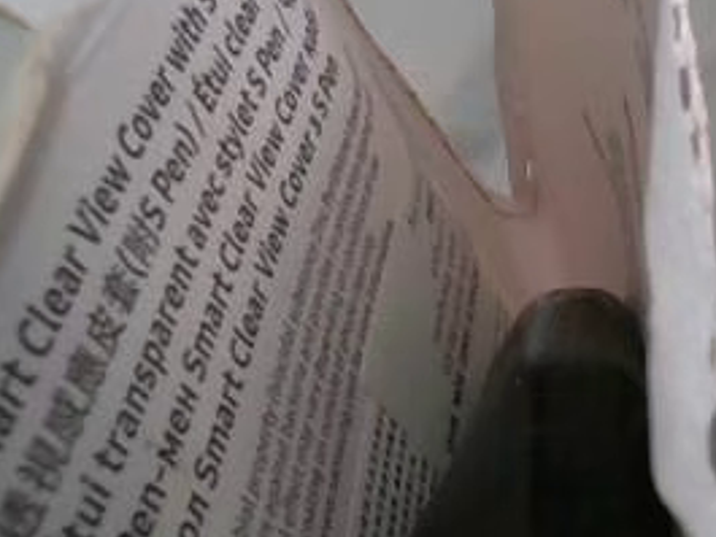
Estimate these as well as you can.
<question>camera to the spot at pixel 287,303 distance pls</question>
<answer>Somewhere near 0.088 metres.</answer>
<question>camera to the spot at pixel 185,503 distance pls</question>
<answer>Somewhere near 0.074 metres.</answer>
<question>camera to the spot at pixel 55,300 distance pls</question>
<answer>Somewhere near 0.071 metres.</answer>
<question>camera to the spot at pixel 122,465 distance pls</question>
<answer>Somewhere near 0.072 metres.</answer>
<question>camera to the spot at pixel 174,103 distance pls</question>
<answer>Somewhere near 0.084 metres.</answer>
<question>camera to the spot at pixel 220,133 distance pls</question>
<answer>Somewhere near 0.088 metres.</answer>
